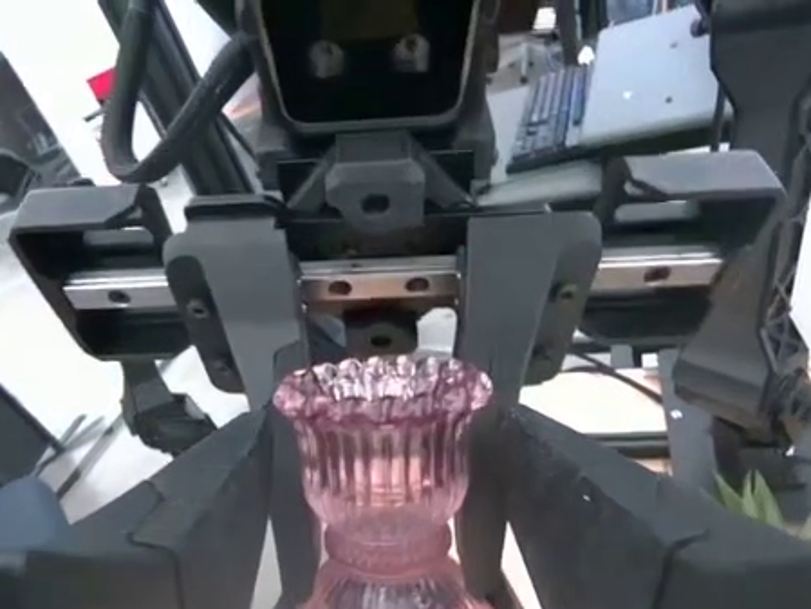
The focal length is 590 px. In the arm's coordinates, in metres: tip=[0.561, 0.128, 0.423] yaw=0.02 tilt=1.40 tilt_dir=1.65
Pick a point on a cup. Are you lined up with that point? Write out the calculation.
Cup: pixel (378, 407)
Where the gripper would land if lowered vertically: (391, 427)
Error right in the picture ≈ 0.001 m
Error up in the picture ≈ -0.011 m (measured parallel to the ground, though from here the point appears above the landing spot)
Picture right, in the arm's axes = (cos(yaw), sin(yaw)) = (cos(0.02), sin(0.02)) = (1.000, 0.020)
Picture up, in the arm's axes = (-sin(yaw), cos(yaw)) = (-0.020, 1.000)
Move = error right * picture right + error up * picture up = 0.001 * (1.000, 0.020) + (-0.011) * (-0.020, 1.000) = (0.001, -0.011) m
Target = tip + move = (0.561, 0.128) + (0.001, -0.011) = (0.562, 0.117) m
Distance to move = sqrt(0.001^2 + (-0.011)^2) = 0.011 m
Lined up (within 0.02 m)? 0.011 < 0.02, so yes
